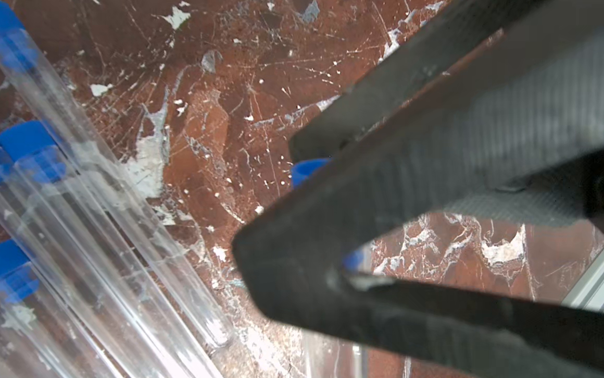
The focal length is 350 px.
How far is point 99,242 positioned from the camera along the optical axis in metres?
0.164

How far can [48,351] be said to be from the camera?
15.3cm

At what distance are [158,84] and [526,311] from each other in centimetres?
17.9

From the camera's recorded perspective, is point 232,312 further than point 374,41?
No

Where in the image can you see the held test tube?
[334, 374]

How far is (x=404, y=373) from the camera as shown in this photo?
0.232 meters

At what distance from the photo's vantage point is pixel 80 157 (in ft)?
0.534

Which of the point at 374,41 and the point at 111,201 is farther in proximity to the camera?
the point at 374,41

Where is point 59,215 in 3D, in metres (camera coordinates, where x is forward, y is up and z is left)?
(0.158, -0.011, 0.100)

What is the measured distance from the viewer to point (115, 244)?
0.544ft

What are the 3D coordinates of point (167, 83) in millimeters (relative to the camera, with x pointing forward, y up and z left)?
(183, 47, 64)

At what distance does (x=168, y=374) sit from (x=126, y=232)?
0.066 meters

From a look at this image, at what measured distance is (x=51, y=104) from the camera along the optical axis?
16.0 centimetres

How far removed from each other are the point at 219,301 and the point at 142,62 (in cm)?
11.4

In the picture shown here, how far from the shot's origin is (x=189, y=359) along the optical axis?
0.570ft

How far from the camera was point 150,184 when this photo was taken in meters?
0.176

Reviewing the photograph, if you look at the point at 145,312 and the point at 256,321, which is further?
the point at 256,321

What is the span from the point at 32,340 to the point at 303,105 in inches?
6.47
